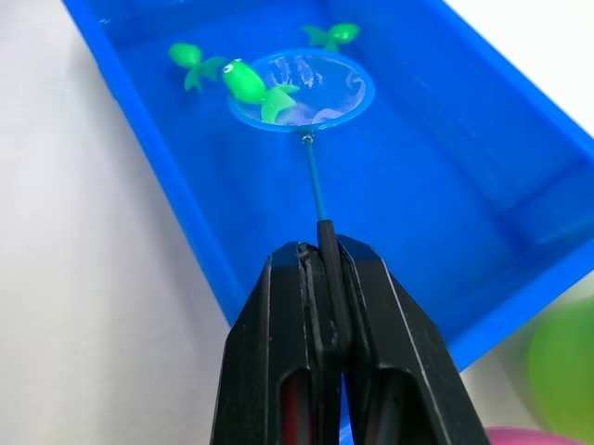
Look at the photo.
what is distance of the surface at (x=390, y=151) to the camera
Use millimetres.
About 230 millimetres from the camera.

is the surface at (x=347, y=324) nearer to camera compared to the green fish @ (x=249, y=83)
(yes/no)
yes

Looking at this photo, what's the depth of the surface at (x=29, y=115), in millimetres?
228 millimetres from the camera.

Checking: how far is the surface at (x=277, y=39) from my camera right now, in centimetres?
Its depth is about 25.4 centimetres.

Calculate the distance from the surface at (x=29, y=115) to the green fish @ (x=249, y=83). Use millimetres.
~148 millimetres

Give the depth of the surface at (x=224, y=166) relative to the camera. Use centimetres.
About 21.8 centimetres from the camera.

